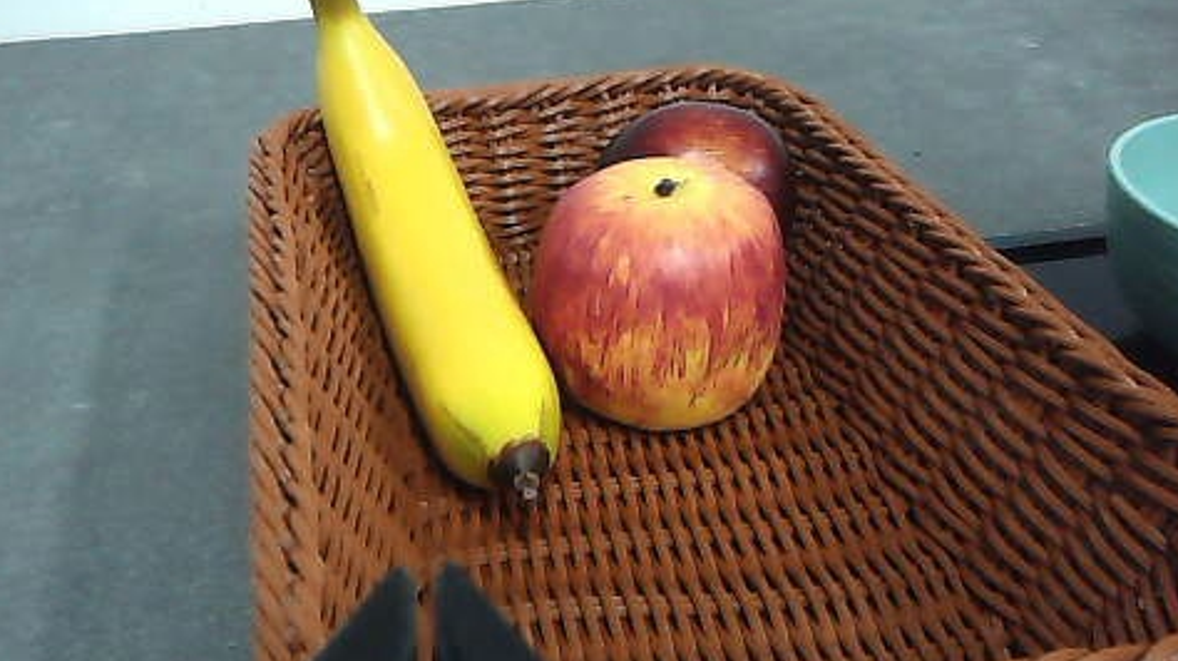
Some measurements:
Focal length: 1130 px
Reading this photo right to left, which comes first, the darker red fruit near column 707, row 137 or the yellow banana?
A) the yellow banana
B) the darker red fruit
B
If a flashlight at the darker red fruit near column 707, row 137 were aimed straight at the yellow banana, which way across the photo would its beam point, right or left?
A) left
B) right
A
